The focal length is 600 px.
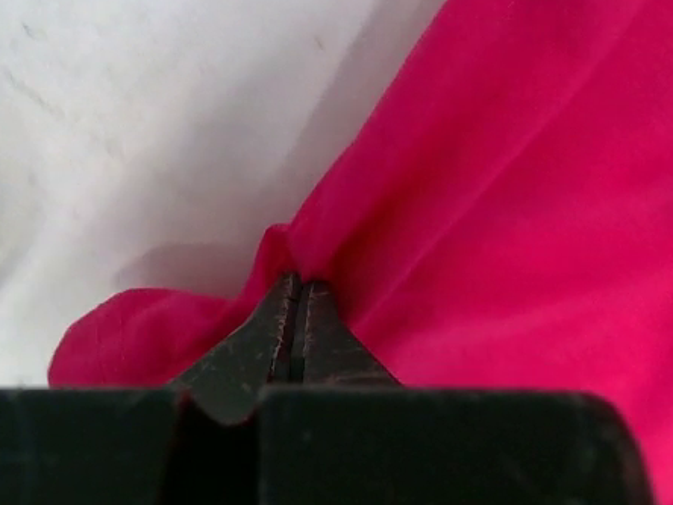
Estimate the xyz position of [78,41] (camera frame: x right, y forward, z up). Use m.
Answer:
(-0.061, 0.137, 0.050)

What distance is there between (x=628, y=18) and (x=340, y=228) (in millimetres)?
75

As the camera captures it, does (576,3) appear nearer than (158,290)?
Yes

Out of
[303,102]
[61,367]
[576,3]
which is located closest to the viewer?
[576,3]

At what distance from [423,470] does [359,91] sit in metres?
0.12

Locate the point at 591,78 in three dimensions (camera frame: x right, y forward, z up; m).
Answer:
(0.055, 0.126, 0.037)

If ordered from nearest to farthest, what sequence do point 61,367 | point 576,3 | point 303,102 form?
point 576,3, point 303,102, point 61,367

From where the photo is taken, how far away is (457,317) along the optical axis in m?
0.16

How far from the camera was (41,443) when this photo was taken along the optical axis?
3.3 centimetres

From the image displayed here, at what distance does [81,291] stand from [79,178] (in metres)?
0.04

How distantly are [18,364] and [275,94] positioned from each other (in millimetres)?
137

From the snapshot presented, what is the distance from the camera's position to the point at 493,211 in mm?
143

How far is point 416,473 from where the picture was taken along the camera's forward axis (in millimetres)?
33

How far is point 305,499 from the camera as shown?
32 mm

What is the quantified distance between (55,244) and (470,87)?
12.4 cm

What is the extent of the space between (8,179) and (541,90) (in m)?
0.14

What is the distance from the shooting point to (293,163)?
14.9cm

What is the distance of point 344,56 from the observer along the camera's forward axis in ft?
0.43

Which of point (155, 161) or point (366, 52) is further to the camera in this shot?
point (155, 161)

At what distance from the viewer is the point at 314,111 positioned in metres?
0.14

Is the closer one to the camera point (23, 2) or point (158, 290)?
point (23, 2)

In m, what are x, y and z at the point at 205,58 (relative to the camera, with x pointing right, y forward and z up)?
(-0.031, 0.136, 0.045)

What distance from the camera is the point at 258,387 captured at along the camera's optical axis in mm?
82
